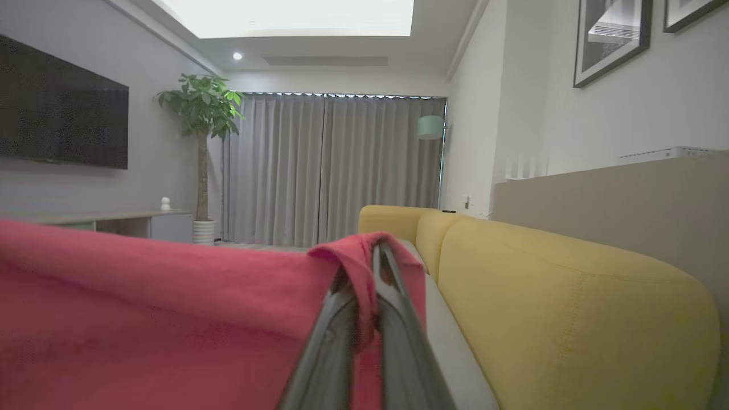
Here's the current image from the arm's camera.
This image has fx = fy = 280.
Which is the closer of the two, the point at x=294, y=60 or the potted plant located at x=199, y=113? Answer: The potted plant located at x=199, y=113
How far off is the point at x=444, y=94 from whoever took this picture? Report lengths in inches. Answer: 135.7 inches
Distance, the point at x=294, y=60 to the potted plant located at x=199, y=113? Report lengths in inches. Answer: 51.5 inches
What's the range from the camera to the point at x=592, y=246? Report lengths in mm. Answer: 587 millimeters
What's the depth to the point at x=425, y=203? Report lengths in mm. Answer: 3622 millimeters
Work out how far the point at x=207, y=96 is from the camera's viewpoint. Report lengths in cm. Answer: 280.8 centimeters
